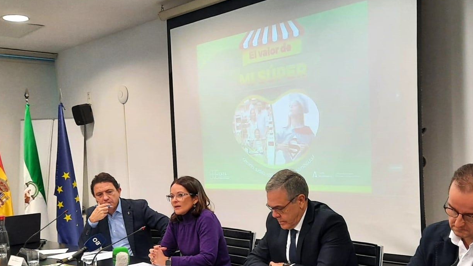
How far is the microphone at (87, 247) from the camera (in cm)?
328.5
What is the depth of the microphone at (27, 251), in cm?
296.9
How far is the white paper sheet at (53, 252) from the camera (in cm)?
324.8
